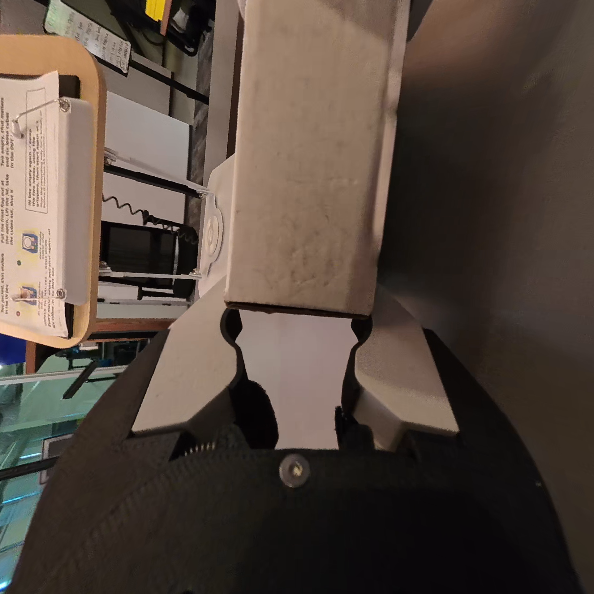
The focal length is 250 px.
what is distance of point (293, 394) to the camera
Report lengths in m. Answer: About 0.216 meters.
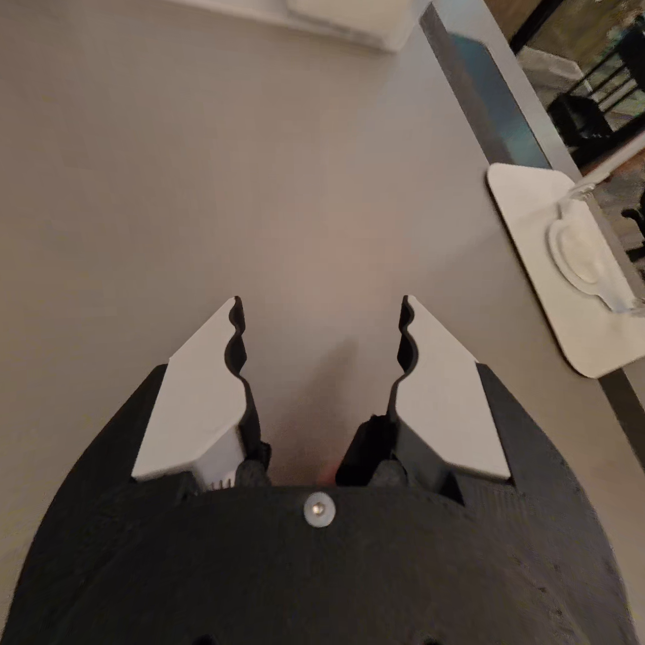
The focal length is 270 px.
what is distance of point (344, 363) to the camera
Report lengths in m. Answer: About 0.165 meters.
